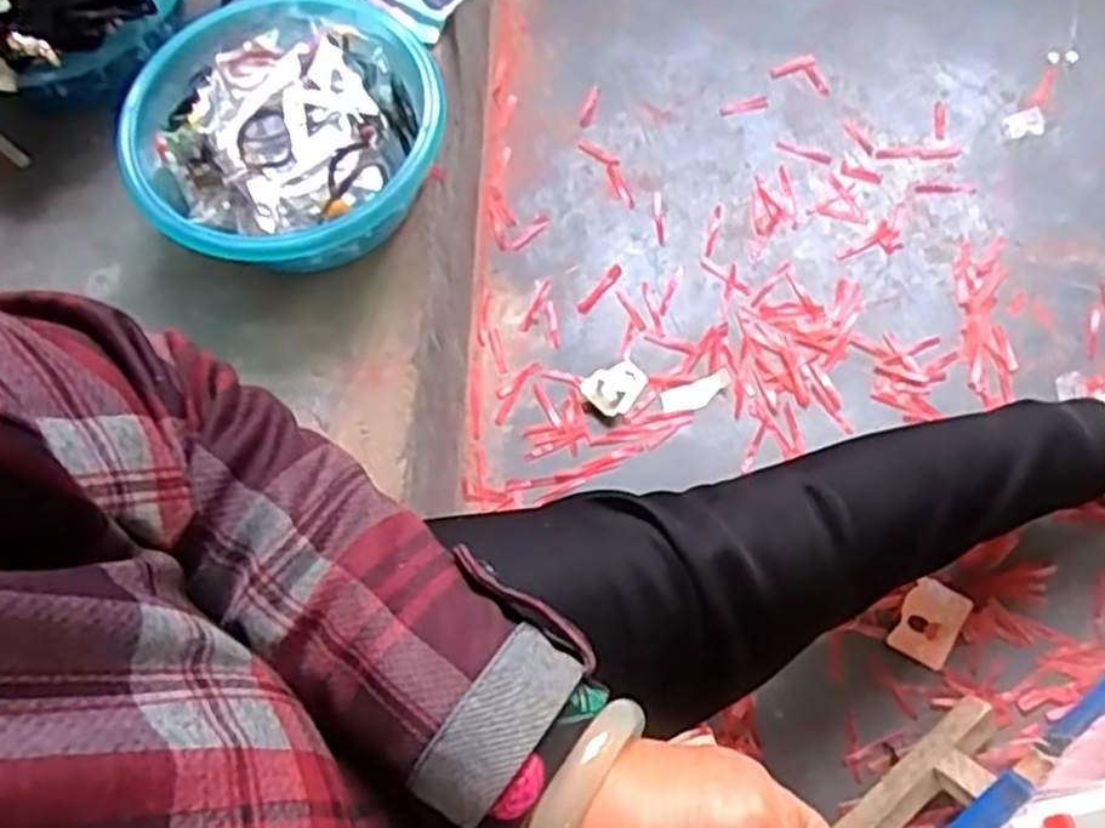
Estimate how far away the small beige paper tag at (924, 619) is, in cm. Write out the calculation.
Edges: (947, 585), (909, 660)
True span ≈ 7.1 cm
Span in the image = √((947 - 909)² + (660 - 585)²) = 84 px
Focal length ≈ 900 px
Distance = focal length · true span / span in the image = 900 · 7.1 / 84 = 76.1 cm
